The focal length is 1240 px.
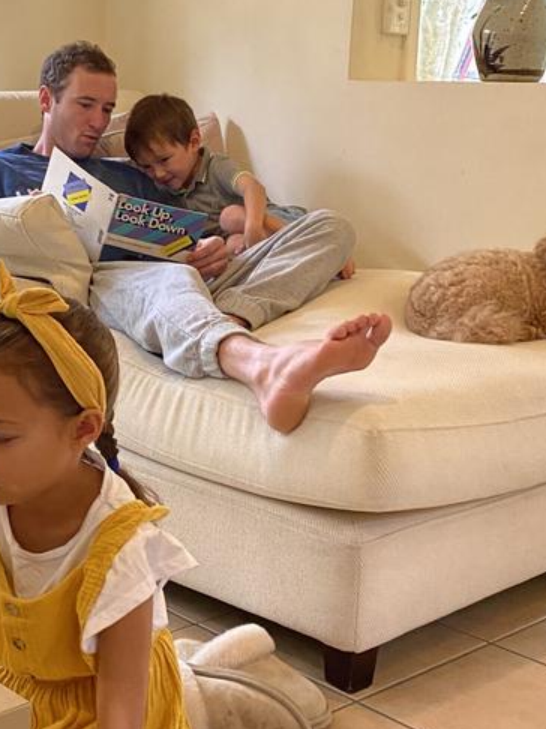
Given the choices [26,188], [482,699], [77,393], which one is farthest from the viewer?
[26,188]

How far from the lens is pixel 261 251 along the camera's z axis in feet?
8.88

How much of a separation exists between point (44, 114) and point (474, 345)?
4.08 ft

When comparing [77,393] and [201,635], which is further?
[201,635]

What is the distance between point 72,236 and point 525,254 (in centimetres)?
93

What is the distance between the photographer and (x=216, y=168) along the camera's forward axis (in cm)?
300

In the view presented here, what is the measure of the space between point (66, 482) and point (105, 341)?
0.16 metres

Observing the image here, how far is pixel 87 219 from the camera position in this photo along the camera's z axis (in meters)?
2.59

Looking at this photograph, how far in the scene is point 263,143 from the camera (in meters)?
3.43

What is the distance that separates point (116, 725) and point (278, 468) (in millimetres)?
751

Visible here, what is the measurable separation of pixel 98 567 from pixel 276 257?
1.51 metres

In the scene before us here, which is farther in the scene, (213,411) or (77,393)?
(213,411)

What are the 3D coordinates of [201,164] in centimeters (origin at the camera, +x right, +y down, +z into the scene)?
(-17, -49, 301)

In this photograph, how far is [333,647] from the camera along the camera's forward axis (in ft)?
6.40

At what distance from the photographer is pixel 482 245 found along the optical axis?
2.97m

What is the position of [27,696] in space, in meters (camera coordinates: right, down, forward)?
(-0.28, 0.37, 1.38)

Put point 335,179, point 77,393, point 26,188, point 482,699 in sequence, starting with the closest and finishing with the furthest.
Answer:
point 77,393 < point 482,699 < point 26,188 < point 335,179

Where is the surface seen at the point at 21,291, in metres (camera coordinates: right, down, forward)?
(-0.24, -0.07, 1.19)

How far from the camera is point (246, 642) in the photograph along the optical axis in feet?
6.01

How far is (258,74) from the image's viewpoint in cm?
343

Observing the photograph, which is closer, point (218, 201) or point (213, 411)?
point (213, 411)

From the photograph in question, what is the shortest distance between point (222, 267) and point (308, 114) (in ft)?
2.63

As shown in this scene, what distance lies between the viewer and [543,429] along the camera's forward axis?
213cm
